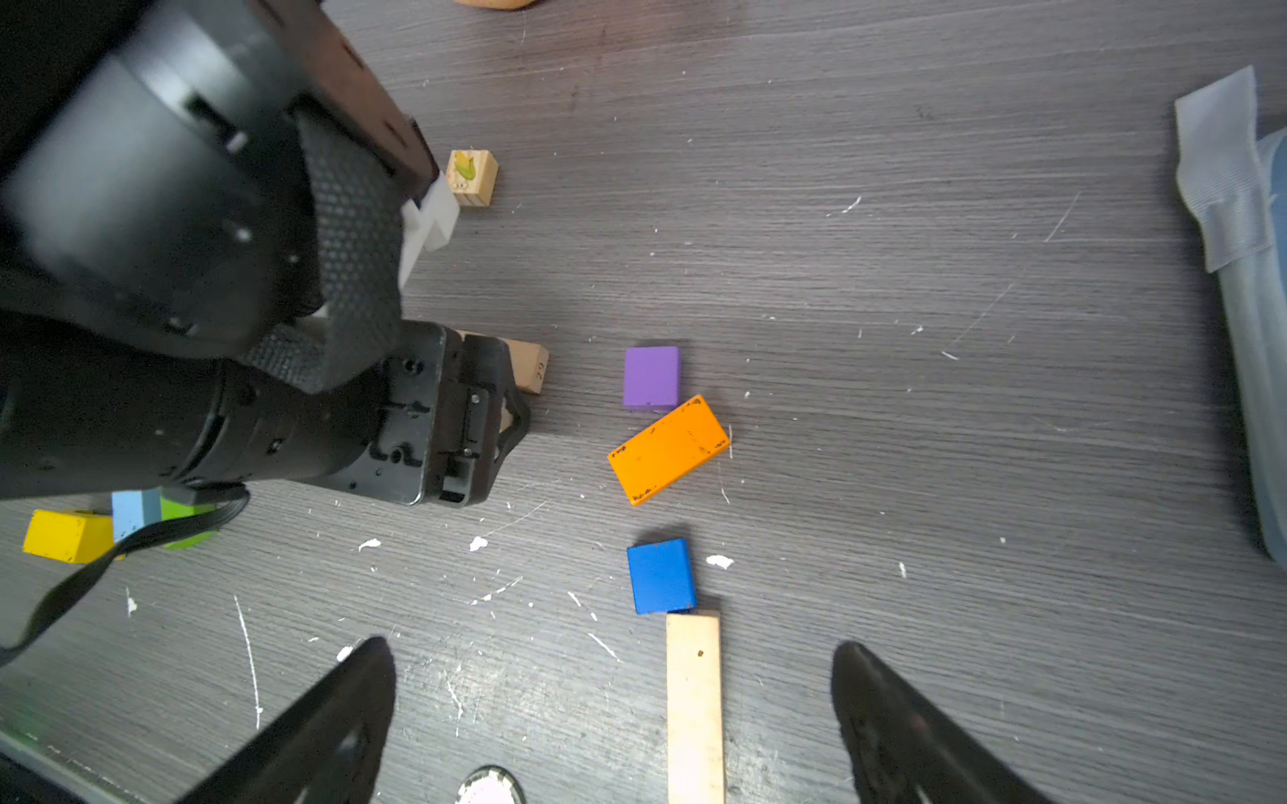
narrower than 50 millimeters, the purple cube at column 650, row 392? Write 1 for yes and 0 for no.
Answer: 1
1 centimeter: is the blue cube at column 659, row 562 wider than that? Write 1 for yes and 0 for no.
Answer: 1
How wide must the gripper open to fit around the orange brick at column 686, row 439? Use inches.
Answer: 1 inch
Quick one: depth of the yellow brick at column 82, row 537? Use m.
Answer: 0.32 meters
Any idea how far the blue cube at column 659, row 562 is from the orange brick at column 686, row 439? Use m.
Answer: 0.06 meters
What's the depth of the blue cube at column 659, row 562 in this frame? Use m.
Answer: 0.22 meters
